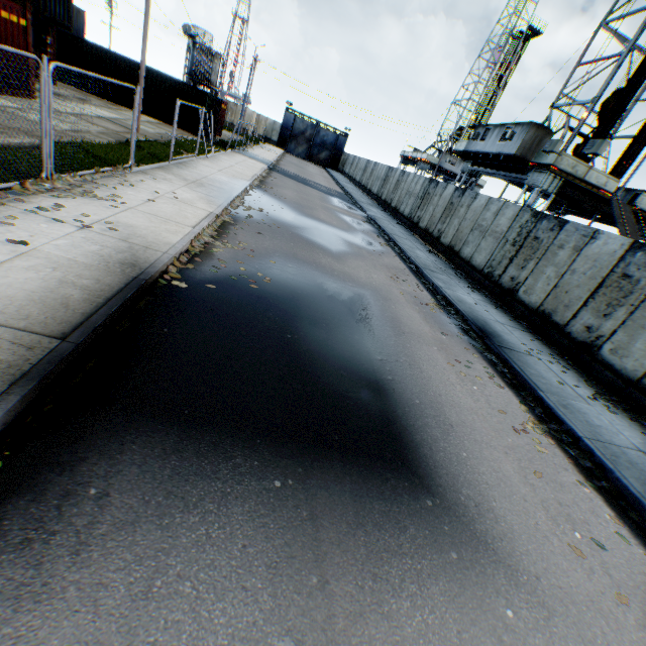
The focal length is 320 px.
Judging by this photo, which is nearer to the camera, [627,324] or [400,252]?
[627,324]

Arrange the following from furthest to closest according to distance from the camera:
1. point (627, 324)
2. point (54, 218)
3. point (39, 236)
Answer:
point (627, 324) > point (54, 218) > point (39, 236)

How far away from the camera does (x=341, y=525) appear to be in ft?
9.66

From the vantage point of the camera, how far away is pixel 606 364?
27.2 feet

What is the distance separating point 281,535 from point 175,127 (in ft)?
46.3

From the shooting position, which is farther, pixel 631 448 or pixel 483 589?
pixel 631 448

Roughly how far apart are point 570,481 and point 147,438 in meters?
5.69

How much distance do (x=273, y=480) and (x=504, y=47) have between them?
65.8 m

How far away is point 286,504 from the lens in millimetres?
2926

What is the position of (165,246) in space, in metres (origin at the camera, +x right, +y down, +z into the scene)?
(-2.99, -1.44, 6.11)

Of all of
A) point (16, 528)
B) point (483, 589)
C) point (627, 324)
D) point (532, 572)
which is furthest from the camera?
point (627, 324)

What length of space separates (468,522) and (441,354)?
153 inches

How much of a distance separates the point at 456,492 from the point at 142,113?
1196 inches

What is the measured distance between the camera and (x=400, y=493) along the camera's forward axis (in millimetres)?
3482

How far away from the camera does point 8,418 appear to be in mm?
2598

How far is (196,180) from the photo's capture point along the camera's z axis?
11852 mm

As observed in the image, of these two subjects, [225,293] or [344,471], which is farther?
[225,293]

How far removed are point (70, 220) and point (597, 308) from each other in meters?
12.5

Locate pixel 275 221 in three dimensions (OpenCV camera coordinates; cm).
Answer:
(-173, -366, 1166)

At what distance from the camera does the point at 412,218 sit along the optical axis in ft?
74.0

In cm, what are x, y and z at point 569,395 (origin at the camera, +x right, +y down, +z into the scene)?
(540, 158, 707)

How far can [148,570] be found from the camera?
2191 mm

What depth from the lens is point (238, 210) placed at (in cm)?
1115
